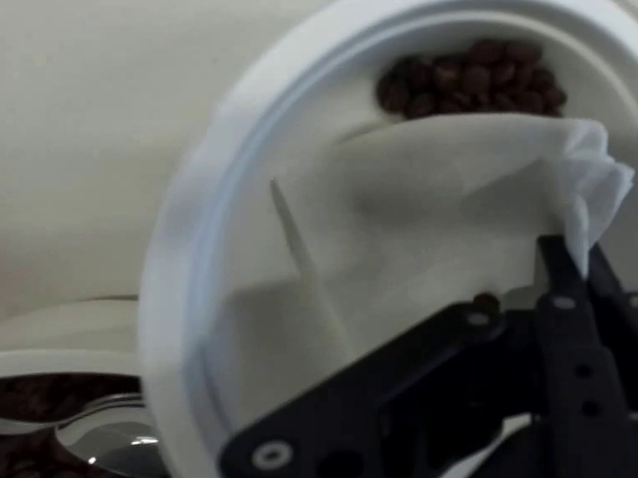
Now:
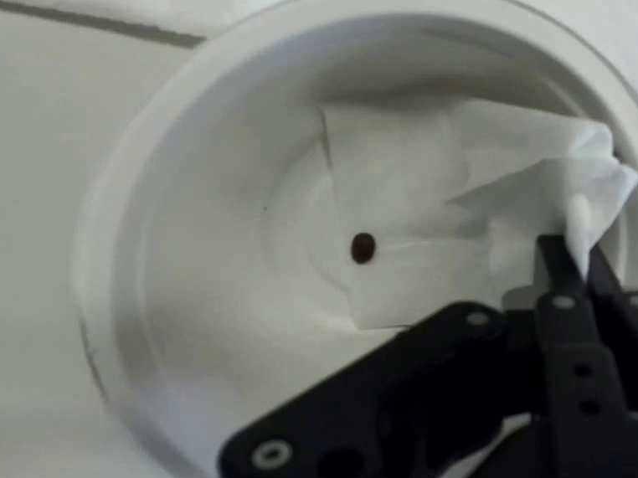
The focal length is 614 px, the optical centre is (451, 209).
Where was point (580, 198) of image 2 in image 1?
moved
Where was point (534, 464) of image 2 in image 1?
on the gripper
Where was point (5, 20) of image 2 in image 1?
out of view
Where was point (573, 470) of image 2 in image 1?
on the gripper
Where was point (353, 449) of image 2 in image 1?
on the gripper
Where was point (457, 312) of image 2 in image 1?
on the gripper
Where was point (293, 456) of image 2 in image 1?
on the gripper
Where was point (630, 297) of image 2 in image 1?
on the gripper
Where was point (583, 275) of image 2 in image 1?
on the gripper
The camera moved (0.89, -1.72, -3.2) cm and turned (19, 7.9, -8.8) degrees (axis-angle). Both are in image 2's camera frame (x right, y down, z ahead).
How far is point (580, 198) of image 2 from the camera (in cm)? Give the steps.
Same point in image 1: it moved, so can't triangulate
Estimated depth ≈ 16.3 cm
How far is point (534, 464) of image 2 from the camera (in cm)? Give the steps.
Same point in image 1: it moves with the camera, so can't triangulate
Estimated depth ≈ 8.5 cm
